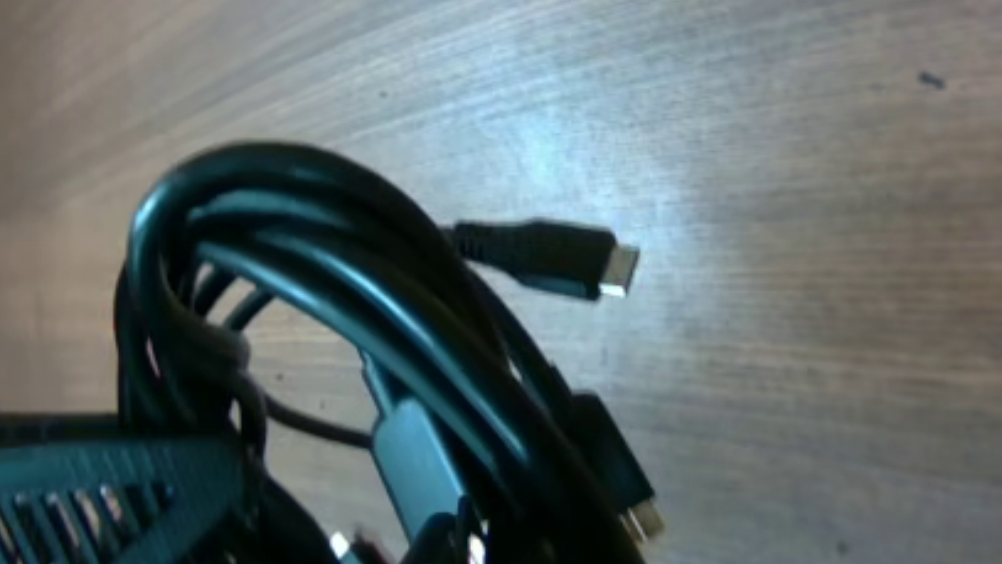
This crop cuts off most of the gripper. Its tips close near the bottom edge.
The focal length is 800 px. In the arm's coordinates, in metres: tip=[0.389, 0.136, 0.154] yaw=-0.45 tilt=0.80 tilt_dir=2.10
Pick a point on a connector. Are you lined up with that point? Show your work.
Connector: at (567, 259)
Spot straight below the gripper: (878, 380)
Gap right in the image ≈ -0.034 m
Gap up in the image ≈ 0.034 m
Image right, in the arm's axes = (cos(yaw), sin(yaw)) = (cos(-0.45), sin(-0.45)) = (0.900, -0.435)
Image up, in the arm's axes = (-sin(yaw), cos(yaw)) = (0.435, 0.900)
Move = gap right × image right + gap up × image up = -0.034 × (0.900, -0.435) + 0.034 × (0.435, 0.900) = (-0.016, 0.045) m
Goal = tip + move = (0.389, 0.136) + (-0.016, 0.045) = (0.373, 0.181) m
Length of the move = √((-0.016)² + 0.045²) = 0.048 m
Lined up (within 0.02 m)? 0.048 ≥ 0.02, so no
